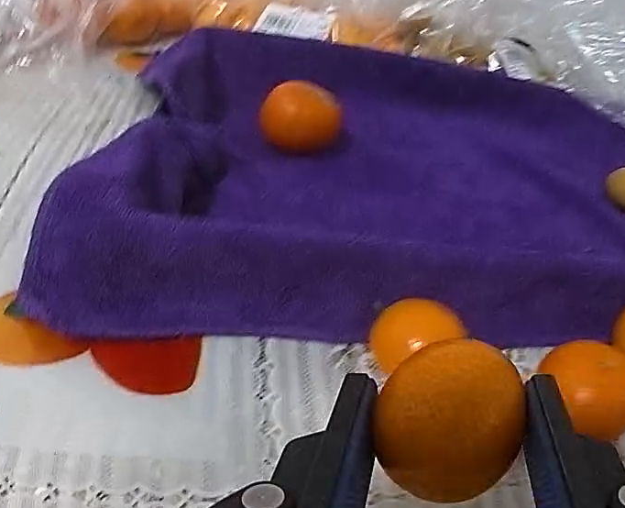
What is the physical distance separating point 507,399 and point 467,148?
25.4cm

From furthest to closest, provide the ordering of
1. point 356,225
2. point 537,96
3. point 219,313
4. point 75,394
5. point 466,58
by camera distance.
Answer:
point 466,58 → point 537,96 → point 356,225 → point 219,313 → point 75,394

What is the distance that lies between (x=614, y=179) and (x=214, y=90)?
0.242 meters

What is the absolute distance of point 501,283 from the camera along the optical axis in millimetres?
197

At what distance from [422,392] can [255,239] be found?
0.312ft

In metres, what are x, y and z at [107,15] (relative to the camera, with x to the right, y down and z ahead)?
(-0.150, -0.160, 0.349)

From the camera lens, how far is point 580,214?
0.292 meters

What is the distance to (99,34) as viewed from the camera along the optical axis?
0.348 metres

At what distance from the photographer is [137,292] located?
18.6 cm

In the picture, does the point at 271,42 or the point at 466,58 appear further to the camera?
the point at 466,58

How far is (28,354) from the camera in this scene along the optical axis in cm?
17.3

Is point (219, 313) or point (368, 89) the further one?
point (368, 89)

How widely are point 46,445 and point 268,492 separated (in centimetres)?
10.3

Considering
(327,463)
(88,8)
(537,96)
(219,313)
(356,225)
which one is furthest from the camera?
(537,96)

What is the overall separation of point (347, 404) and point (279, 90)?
210mm

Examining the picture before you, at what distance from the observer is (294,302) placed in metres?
0.195

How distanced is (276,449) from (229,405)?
2.2cm

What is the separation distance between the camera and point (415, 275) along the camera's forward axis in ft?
0.634

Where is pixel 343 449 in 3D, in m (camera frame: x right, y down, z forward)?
(0.004, 0.033, 0.092)

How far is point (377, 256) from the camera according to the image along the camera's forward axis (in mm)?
190

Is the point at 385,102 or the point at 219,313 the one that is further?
the point at 385,102

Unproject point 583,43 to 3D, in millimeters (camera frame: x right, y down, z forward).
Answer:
(208, -170, 387)

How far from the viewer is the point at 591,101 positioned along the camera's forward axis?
357mm
